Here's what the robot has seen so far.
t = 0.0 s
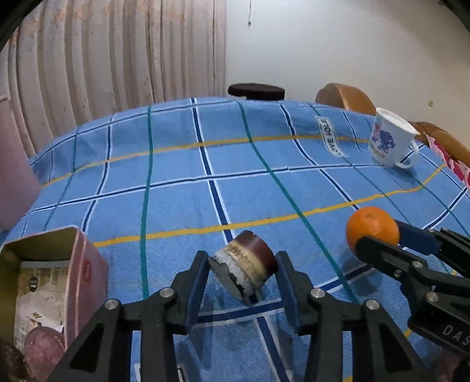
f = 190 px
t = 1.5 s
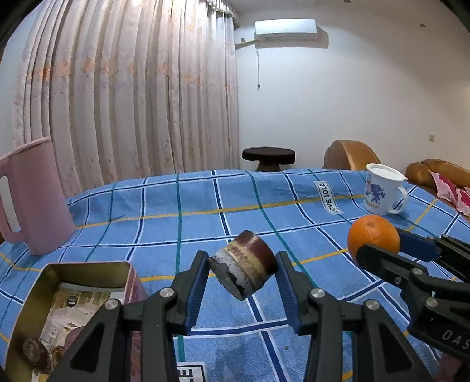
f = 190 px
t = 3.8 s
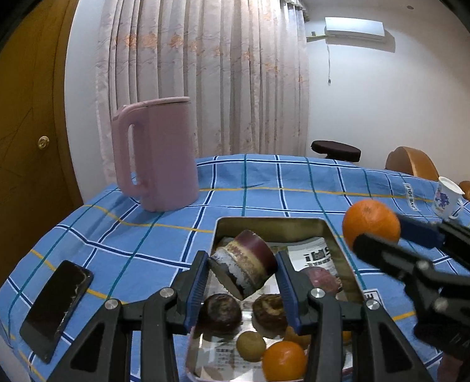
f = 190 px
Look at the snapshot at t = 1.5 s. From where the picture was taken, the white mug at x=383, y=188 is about 0.313 metres away.
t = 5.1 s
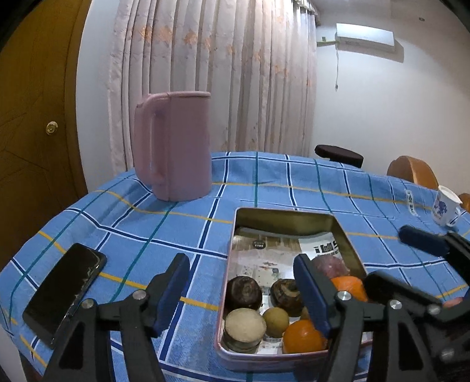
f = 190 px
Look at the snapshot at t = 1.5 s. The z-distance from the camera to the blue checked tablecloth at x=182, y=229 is 0.315 metres.
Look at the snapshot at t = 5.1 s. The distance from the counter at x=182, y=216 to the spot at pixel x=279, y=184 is 0.236 metres.
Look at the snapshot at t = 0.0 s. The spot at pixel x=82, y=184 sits 0.223 metres from the camera.
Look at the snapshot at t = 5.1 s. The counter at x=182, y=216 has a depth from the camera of 0.319 metres.
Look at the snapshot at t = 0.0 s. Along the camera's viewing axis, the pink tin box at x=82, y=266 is 0.094 metres out.
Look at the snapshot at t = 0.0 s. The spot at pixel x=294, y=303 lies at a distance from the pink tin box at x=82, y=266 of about 0.135 metres.
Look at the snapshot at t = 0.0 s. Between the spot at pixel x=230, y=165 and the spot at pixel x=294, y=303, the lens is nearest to the spot at pixel x=294, y=303.
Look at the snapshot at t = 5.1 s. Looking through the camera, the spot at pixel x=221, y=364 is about 0.107 metres away.
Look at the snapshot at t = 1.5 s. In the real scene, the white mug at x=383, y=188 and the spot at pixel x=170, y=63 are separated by 1.583 metres, point to point.
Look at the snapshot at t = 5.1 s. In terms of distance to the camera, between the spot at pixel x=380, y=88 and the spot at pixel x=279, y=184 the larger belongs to the spot at pixel x=380, y=88.
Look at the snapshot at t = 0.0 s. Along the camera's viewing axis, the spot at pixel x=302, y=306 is 0.066 metres out.
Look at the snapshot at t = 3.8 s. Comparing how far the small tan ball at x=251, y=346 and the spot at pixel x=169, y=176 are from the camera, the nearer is the small tan ball at x=251, y=346.
